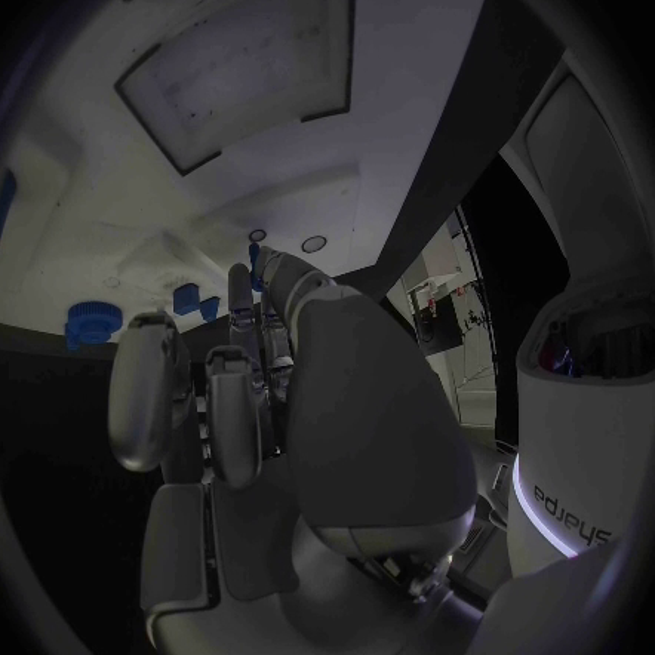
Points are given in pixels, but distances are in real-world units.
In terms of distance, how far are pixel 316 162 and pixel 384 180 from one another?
5.6 centimetres

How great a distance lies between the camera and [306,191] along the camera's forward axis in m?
0.107

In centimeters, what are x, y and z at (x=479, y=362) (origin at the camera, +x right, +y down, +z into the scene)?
(302.3, 52.7, 329.8)

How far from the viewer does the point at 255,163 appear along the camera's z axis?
0.083 metres

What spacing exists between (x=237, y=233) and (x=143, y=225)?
6.1cm

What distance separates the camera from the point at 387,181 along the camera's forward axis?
126 mm

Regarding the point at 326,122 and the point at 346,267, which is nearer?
the point at 326,122

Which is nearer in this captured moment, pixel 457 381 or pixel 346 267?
pixel 346 267

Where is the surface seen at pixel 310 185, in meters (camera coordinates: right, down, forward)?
(-0.009, -0.066, 0.105)

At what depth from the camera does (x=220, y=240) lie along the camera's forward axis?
11.8 cm

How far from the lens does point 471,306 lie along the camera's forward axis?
3150mm

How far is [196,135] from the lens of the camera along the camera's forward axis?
0.045 meters

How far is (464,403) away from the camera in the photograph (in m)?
3.556

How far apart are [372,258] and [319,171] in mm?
163

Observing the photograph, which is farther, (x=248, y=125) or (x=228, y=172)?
(x=228, y=172)

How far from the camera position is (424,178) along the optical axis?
133 mm

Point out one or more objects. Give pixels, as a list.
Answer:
- board (95, 230)

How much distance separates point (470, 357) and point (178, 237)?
447.5 cm
